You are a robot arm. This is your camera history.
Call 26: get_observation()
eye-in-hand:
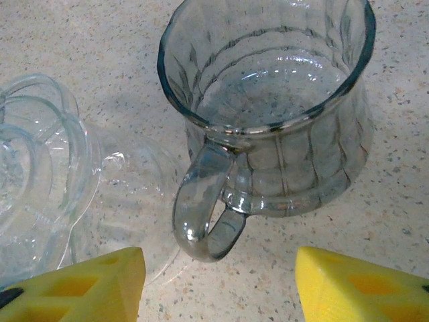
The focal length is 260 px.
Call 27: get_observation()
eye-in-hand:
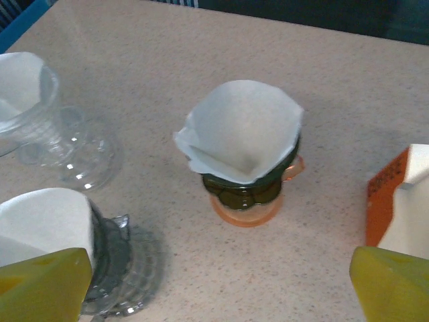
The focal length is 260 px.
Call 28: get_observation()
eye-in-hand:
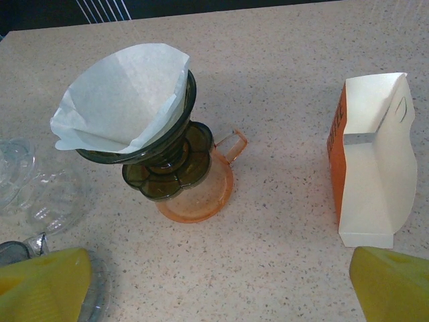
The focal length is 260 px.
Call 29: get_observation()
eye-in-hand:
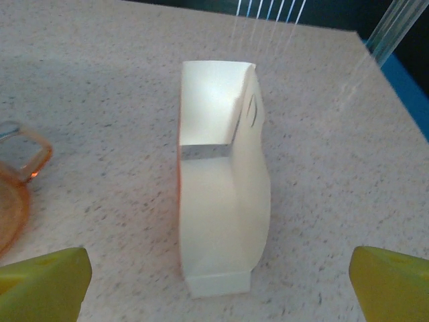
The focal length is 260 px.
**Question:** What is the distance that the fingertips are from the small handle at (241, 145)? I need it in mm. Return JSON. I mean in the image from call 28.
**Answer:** {"result_mm": 228}

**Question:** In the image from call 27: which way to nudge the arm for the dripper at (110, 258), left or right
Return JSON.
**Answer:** {"result": "left"}

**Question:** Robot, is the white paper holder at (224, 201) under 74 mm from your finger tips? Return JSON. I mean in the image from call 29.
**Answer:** {"result": false}

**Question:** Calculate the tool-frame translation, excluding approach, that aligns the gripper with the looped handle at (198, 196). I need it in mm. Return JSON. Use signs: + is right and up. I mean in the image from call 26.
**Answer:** {"right_mm": -8, "up_mm": 18}

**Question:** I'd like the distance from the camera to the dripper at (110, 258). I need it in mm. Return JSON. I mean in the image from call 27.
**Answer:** {"result_mm": 206}

